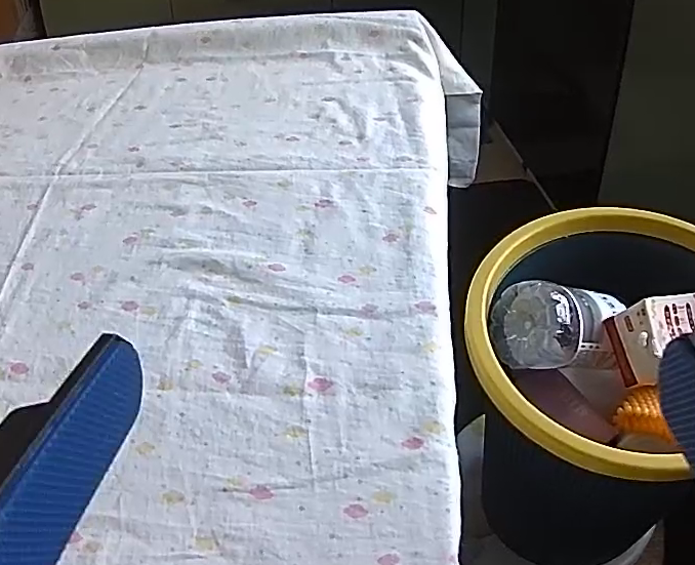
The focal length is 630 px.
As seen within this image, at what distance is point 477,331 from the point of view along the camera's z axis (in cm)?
38.6

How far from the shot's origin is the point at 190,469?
10.93 inches

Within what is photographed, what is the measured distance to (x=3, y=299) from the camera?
1.168ft

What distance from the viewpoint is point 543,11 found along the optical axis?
121.9 cm

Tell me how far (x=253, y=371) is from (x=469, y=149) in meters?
0.491

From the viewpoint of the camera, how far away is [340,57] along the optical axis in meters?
0.573

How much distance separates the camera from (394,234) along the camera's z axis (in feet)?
1.280

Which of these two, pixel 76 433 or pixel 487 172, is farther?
pixel 487 172

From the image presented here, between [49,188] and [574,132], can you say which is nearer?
[49,188]

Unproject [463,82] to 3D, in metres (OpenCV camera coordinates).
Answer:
(0.128, -0.219, 0.663)

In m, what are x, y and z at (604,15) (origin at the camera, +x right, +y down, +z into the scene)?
(0.457, -0.463, 0.982)

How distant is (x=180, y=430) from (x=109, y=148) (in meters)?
0.276

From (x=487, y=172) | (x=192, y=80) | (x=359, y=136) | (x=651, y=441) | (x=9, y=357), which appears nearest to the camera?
(x=9, y=357)

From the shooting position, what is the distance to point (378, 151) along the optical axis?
457 mm

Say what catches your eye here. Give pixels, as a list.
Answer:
- clear plastic bottle [544,314]
- red-and-white carton [662,329]

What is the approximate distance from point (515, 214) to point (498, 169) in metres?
0.193

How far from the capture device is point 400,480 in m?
0.271

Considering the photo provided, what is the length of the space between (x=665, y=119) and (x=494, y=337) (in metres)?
0.672
